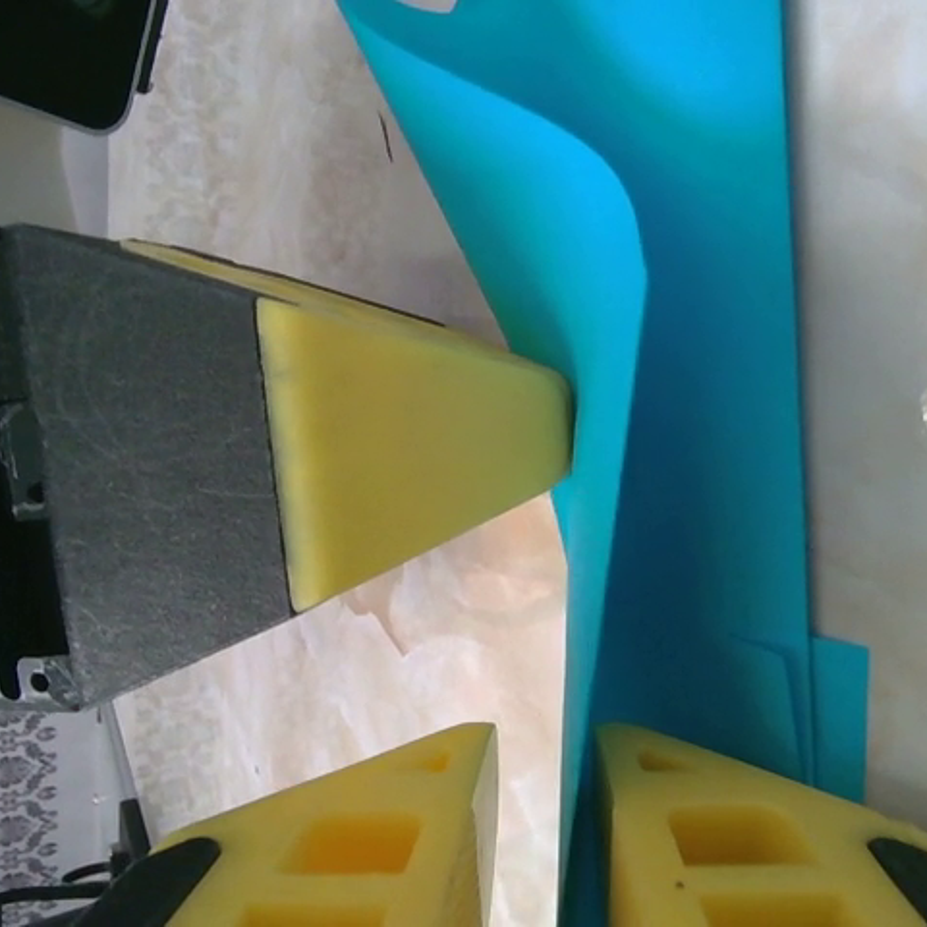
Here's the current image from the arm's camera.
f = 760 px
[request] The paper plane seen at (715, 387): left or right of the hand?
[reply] Right.
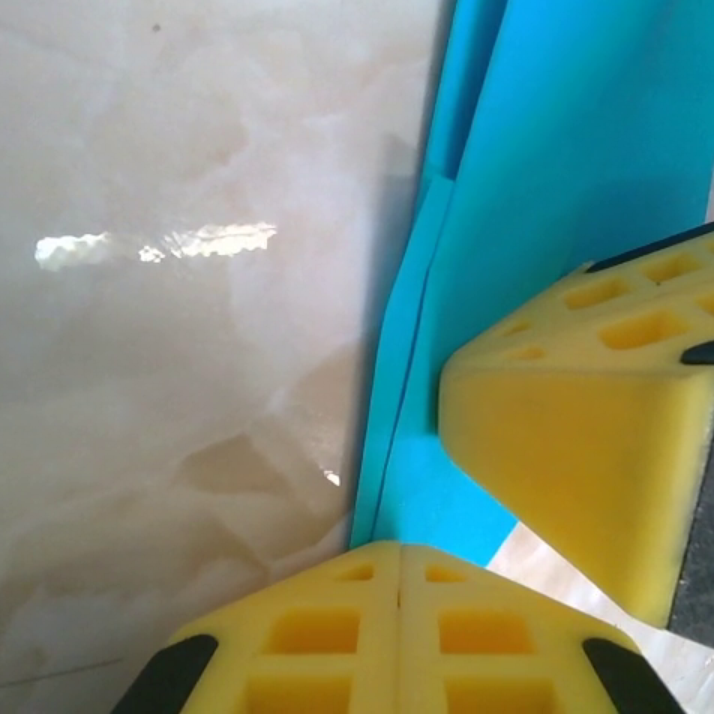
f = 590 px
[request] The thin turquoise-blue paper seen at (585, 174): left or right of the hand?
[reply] Right.
